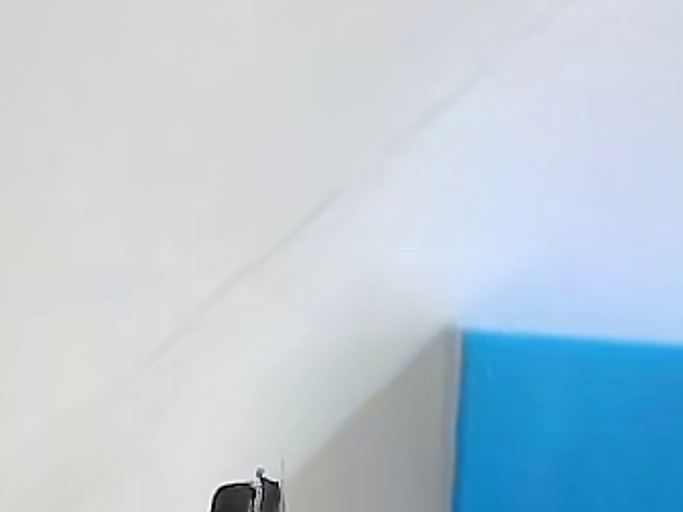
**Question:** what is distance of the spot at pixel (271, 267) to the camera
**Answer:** 200 millimeters.

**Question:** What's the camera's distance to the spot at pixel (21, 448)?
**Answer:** 201 millimeters.

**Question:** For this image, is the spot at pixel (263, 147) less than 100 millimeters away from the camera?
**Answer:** Nope.

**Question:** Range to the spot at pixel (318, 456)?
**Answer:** 199 millimeters.

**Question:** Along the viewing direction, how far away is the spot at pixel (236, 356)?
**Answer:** 200 millimeters.

